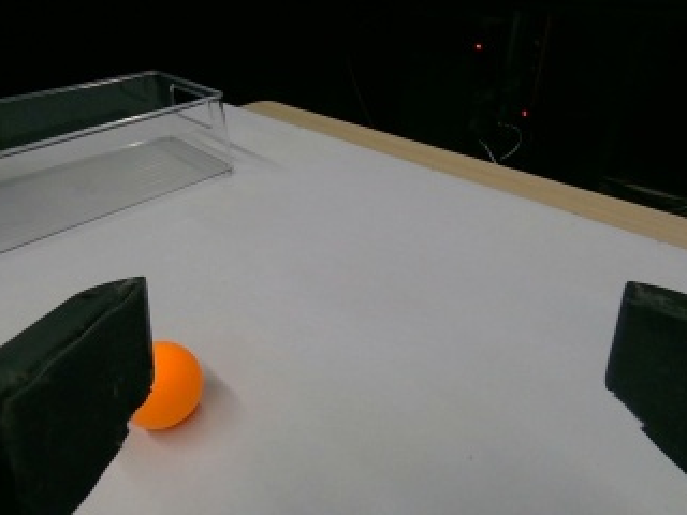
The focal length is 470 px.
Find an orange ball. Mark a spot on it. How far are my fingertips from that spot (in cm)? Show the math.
Where the fingertips would meet: at (368, 284), depth ≈ 11.2 cm
Orange ball: at (177, 391), depth ≈ 20.6 cm
Forward = object depth - fingertip depth = 20.6 - 11.2 = 9.4 cm
Right of the fingertips ≈ -7.7 cm
Down from the fingertips ≈ 5.3 cm
Straight-line distance = √(forward² + right² + down²) = √(9.4² + (-7.7)² + 5.3²) = 13.3 cm
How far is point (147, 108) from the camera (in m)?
0.53
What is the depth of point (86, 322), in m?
0.07
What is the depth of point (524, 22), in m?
1.46
